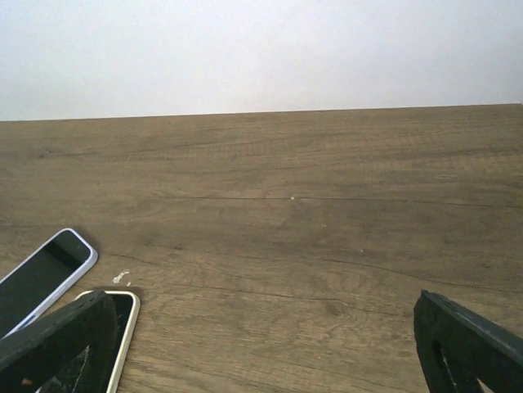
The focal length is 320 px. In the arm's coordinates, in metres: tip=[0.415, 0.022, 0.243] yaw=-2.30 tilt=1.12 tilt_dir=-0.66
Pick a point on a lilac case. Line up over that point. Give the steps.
Lilac case: pixel (44, 273)
Spot straight below the gripper: below the image
Gap right in the image ≈ -0.292 m
Gap up in the image ≈ 0.129 m
Image right, in the arm's axes = (cos(yaw), sin(yaw)) = (cos(-2.30), sin(-2.30)) = (-0.666, -0.746)
Image up, in the arm's axes = (-sin(yaw), cos(yaw)) = (0.746, -0.666)
Move = gap right × image right + gap up × image up = -0.292 × (-0.666, -0.746) + 0.129 × (0.746, -0.666) = (0.291, 0.132) m
Target = tip + move = (0.415, 0.022) + (0.291, 0.132) = (0.706, 0.154) m
Distance to move = √(0.291² + 0.132²) = 0.320 m
Lined up already (within 0.02 m)? 0.320 ≥ 0.02, so no
